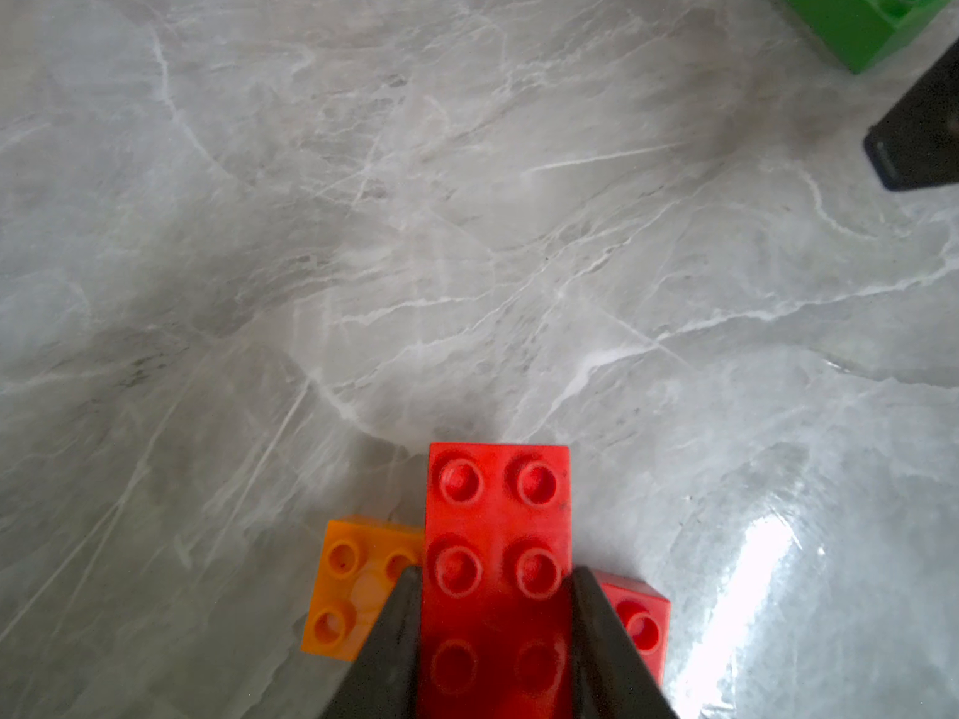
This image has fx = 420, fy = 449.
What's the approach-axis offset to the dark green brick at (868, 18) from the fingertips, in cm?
14.0cm

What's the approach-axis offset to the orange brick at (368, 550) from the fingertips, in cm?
2.2cm

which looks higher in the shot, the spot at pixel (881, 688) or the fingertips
the fingertips

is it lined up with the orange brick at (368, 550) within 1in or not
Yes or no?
no

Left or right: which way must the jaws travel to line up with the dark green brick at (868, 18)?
right

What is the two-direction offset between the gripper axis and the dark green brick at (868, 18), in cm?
right by 14.6cm, up by 12.3cm

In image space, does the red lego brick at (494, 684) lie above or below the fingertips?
below

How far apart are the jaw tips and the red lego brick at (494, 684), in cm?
1.7cm

